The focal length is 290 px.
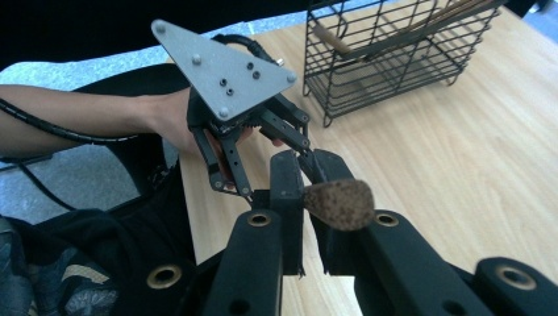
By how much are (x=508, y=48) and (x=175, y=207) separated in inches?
22.29

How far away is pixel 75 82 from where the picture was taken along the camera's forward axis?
1.406 m

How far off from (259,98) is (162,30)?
0.232ft

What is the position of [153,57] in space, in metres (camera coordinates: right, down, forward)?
(-0.652, -0.522, 1.484)

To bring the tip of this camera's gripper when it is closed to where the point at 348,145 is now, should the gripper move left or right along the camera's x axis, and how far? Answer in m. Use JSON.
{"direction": "right", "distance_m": 0.079}

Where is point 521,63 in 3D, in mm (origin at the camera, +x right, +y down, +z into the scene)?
(368, -141, 429)

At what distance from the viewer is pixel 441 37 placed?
1.499 ft

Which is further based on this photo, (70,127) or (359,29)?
(359,29)

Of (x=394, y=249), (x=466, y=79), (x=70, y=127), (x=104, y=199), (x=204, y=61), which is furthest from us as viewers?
(x=104, y=199)

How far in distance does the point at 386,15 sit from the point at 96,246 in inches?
23.05

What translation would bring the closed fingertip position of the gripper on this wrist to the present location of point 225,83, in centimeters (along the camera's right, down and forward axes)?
(-4.3, -5.5, 7.4)

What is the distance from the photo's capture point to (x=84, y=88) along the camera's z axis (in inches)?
16.26

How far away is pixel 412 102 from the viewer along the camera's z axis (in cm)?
39.7

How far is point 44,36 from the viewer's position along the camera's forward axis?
3.572 feet

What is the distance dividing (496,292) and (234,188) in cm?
20.3

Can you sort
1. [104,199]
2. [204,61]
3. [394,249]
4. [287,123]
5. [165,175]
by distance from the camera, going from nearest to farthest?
[394,249]
[204,61]
[287,123]
[165,175]
[104,199]

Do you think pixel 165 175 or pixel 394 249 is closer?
pixel 394 249

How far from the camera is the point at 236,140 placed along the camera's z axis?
24.1cm

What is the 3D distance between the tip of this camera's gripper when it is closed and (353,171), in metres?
0.242

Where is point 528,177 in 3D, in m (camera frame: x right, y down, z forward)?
(0.287, 0.023, 0.326)

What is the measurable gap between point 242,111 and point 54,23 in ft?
4.161

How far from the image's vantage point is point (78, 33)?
111.9cm

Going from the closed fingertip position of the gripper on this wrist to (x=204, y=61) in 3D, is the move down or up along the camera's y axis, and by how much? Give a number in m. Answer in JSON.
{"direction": "up", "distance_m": 0.068}

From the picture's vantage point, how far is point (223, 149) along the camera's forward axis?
0.238 metres

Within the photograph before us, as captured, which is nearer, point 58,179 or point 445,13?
point 445,13

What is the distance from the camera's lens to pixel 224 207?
0.325 m

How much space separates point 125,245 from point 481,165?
0.440m
